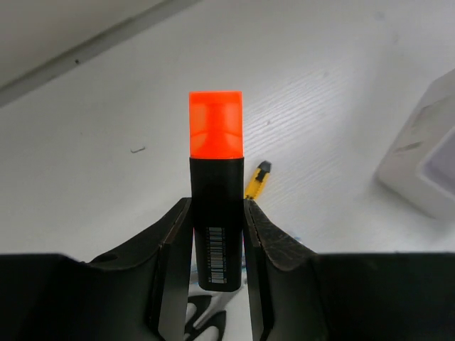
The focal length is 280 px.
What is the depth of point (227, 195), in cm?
13.4
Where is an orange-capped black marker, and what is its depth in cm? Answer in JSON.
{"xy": [215, 178], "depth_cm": 13.2}
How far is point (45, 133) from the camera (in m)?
0.305
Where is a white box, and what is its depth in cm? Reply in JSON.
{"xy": [426, 167], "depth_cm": 24.5}
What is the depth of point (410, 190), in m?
0.269
